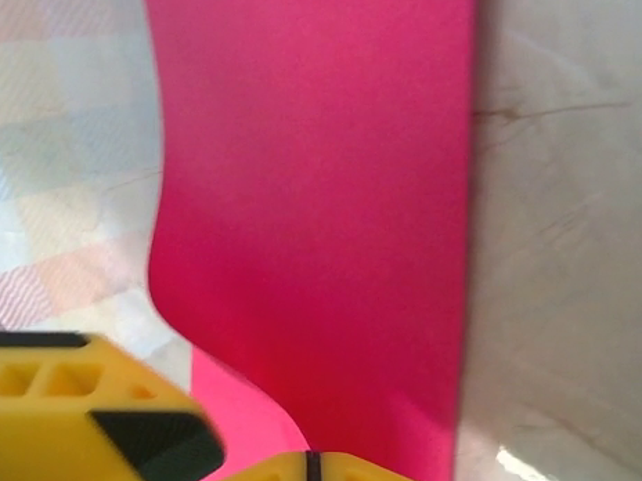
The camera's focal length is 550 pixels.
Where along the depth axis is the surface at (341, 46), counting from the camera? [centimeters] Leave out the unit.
9.0
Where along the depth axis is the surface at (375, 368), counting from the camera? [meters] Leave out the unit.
0.109
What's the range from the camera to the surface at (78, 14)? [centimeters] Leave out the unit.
16.4
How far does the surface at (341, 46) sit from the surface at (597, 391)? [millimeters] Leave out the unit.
65
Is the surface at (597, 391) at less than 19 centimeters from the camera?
yes
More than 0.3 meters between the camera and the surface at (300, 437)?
no
